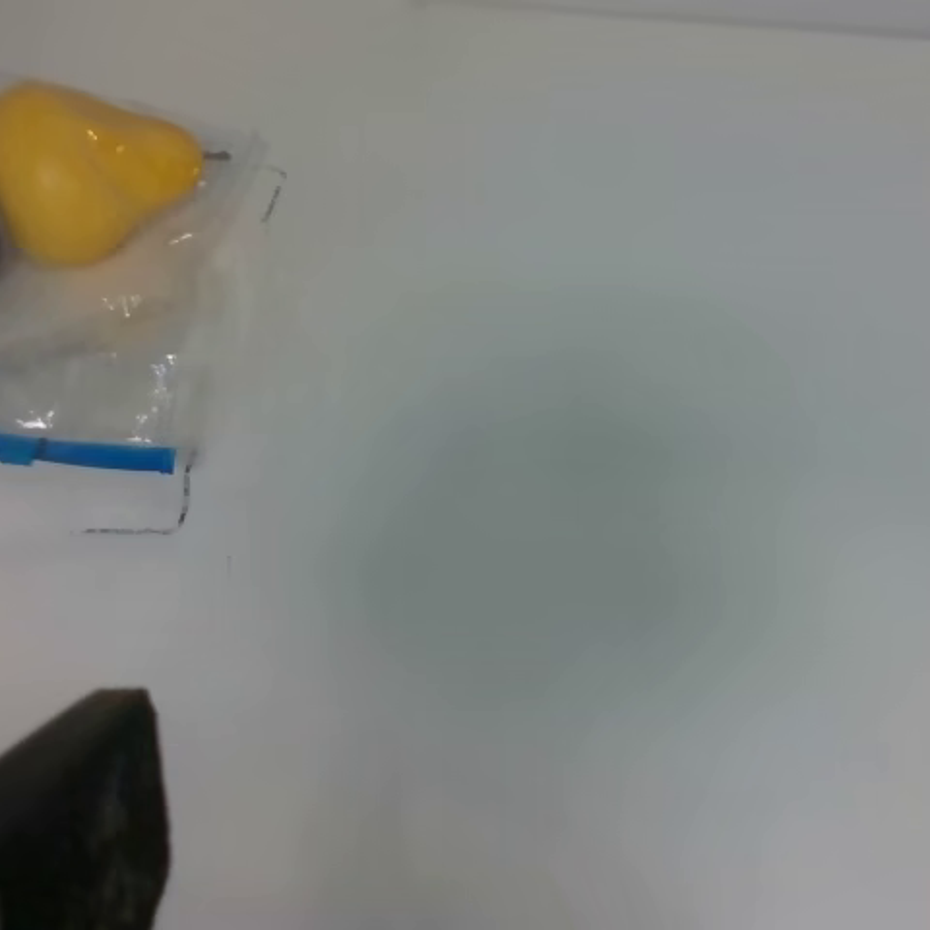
**Question:** Gripper yanks the blue seal strip at (x=43, y=450) sideways, camera view: which way does it go, right or left?
**Answer:** right

**Question:** Which side of the photo, bottom or top, should a crop start from so that the blue seal strip at (x=43, y=450) disappears before the yellow fruit at (x=78, y=169)?
**Answer:** bottom

